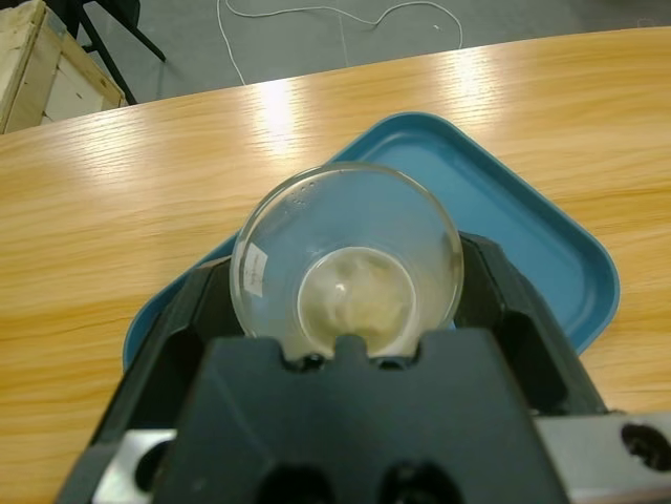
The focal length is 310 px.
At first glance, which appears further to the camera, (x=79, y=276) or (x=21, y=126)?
(x=21, y=126)

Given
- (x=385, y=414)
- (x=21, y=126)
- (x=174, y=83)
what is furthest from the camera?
(x=174, y=83)

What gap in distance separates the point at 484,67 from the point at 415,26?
1.32m

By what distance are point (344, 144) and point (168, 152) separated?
128mm

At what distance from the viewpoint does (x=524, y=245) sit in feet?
0.58

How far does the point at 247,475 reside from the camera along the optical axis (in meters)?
0.04

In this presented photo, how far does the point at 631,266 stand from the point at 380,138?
16.4cm

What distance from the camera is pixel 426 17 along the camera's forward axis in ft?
4.07

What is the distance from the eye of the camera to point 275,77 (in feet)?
3.98

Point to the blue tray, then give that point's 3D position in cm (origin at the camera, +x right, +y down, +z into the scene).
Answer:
[524,210], at (10.7, -3.6, 18.2)

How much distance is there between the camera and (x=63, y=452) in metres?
0.17

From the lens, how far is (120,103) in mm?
787

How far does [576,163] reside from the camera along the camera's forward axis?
19.3 centimetres

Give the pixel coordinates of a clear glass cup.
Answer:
(346, 252)

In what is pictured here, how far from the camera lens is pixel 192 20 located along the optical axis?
1362 millimetres

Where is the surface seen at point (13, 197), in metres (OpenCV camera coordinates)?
(-0.249, -0.056, 0.227)

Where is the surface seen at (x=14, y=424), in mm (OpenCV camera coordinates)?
(-197, 92, 178)

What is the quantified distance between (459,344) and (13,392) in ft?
0.87

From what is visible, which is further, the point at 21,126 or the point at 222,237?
the point at 21,126
